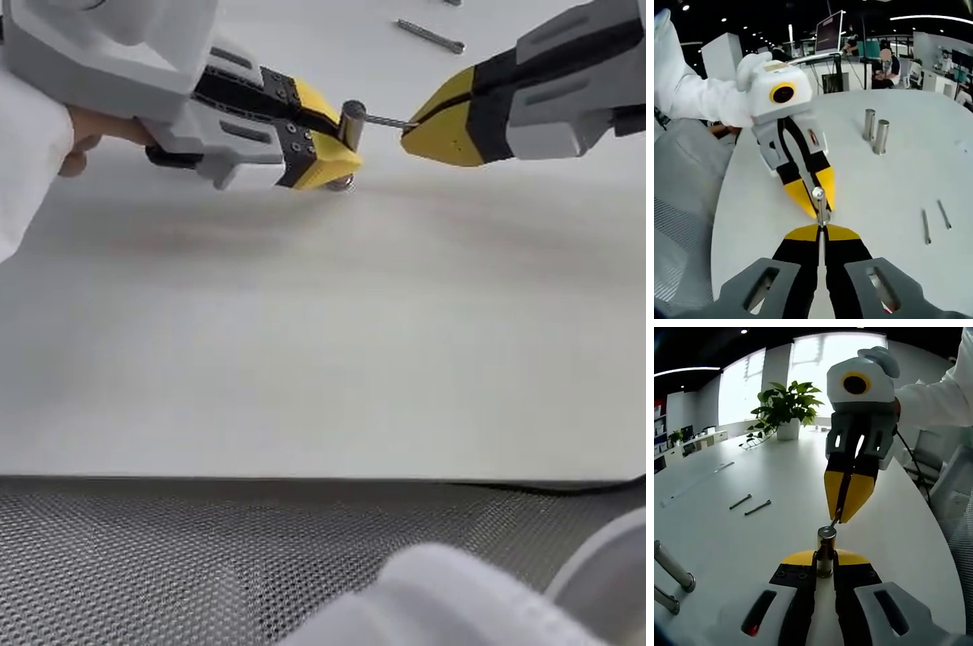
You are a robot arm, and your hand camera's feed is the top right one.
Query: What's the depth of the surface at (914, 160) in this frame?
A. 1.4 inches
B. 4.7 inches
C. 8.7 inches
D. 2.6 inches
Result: C
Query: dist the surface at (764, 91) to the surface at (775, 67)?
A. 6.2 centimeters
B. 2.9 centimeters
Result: B
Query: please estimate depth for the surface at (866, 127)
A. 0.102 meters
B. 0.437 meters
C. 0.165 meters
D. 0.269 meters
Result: D
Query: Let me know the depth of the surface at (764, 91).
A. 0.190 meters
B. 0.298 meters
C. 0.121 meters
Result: C
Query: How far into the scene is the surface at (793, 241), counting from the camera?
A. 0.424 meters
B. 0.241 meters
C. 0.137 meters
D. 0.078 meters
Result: D
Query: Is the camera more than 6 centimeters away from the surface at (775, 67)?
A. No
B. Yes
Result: B
